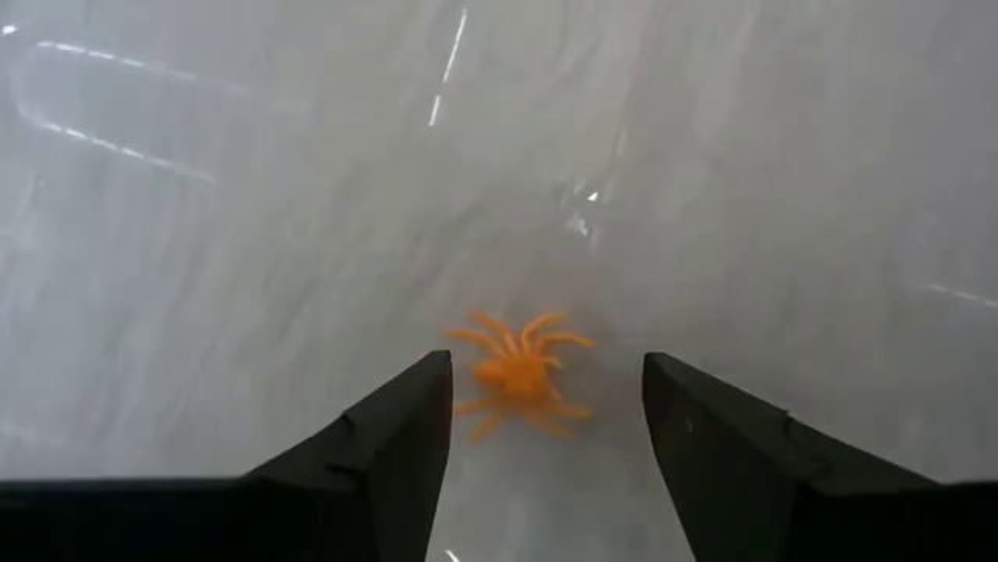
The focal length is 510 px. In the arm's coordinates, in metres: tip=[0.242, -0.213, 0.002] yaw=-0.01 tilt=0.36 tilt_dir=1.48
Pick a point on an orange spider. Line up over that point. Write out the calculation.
Orange spider: pixel (520, 372)
Spot straight below the gripper: (548, 371)
Gap right in the image ≈ -0.007 m
Gap up in the image ≈ 0.000 m
Image right, in the arm's axes = (cos(yaw), sin(yaw)) = (cos(-0.01), sin(-0.01)) = (1.000, -0.010)
Image up, in the arm's axes = (-sin(yaw), cos(yaw)) = (0.010, 1.000)
Move = gap right × image right + gap up × image up = -0.007 × (1.000, -0.010) + 0.000 × (0.010, 1.000) = (-0.007, 0.000) m
Goal = tip + move = (0.242, -0.213) + (-0.007, 0.000) = (0.235, -0.213) m
Length of the move = √((-0.007)² + 0.000²) = 0.007 m
Lined up before the move (within 0.02 m)? 0.007 < 0.02, so yes
